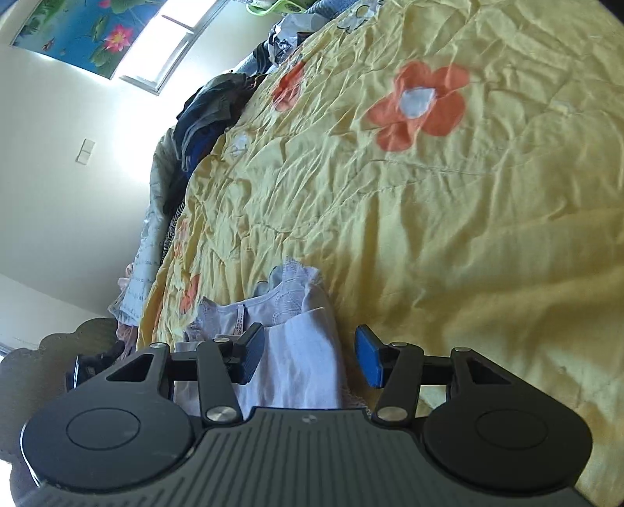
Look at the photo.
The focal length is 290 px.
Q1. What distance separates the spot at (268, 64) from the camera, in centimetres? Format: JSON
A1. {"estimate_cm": 85.7}

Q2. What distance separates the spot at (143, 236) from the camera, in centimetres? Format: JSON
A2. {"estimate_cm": 120.6}

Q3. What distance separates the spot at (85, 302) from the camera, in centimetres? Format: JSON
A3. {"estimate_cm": 184.2}

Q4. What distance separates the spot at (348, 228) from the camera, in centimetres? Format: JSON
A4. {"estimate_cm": 21.0}

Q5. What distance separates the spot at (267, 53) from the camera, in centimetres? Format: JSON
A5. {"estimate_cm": 83.3}

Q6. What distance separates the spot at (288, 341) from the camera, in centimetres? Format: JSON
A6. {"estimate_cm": 20.9}

